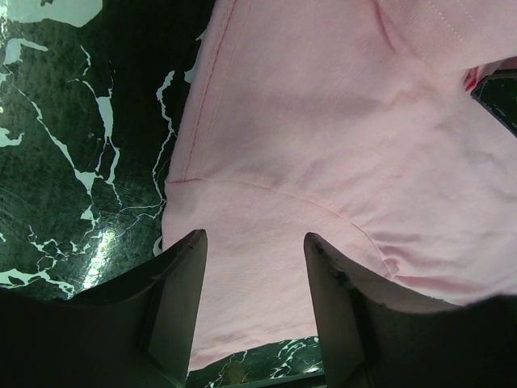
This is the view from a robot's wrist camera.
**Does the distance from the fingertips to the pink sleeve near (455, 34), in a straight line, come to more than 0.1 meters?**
yep

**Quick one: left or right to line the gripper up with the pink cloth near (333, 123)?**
right

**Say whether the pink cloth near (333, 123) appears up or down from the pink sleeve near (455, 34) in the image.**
down

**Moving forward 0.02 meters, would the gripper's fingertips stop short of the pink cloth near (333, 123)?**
yep

